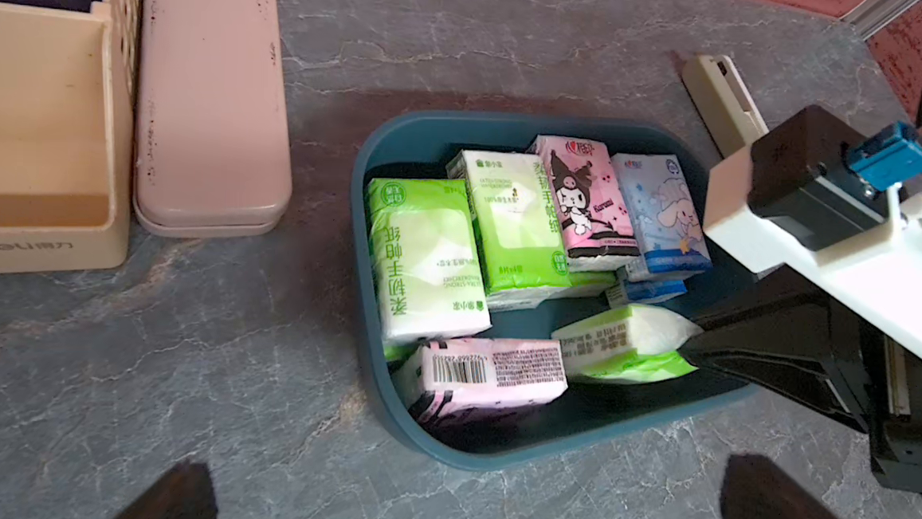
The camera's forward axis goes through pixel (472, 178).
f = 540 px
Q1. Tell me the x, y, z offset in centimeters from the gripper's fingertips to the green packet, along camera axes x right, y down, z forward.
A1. (7.3, 2.2, 16.5)

